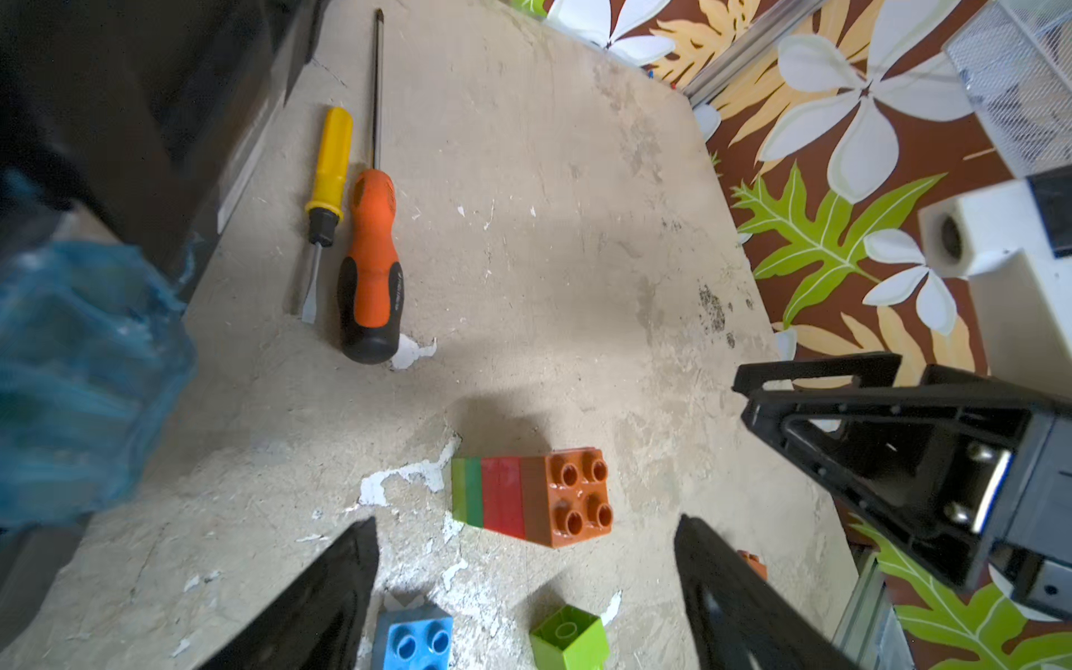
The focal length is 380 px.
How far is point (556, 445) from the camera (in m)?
0.272
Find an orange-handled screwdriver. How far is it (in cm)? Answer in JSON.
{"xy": [370, 294], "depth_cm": 19.0}
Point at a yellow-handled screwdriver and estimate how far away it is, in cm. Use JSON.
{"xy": [325, 205], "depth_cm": 20.4}
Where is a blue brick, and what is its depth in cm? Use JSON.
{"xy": [415, 633], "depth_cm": 17.3}
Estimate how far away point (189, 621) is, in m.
0.147
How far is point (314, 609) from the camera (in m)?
0.069
